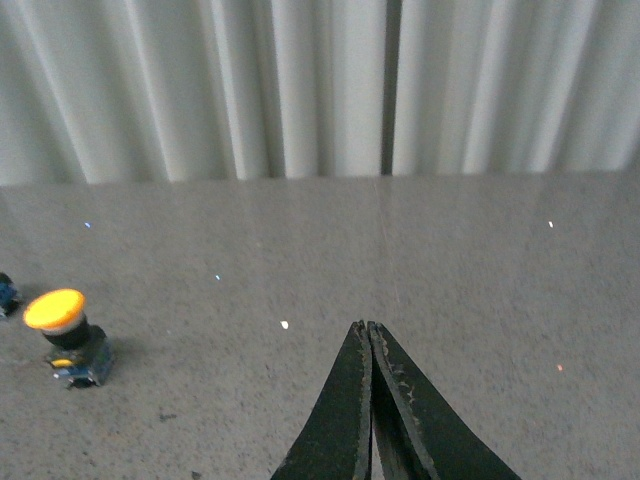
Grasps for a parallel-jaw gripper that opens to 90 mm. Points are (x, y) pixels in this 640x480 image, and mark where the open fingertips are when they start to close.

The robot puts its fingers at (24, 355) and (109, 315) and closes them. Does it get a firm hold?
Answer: Yes

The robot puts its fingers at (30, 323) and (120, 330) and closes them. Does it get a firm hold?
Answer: Yes

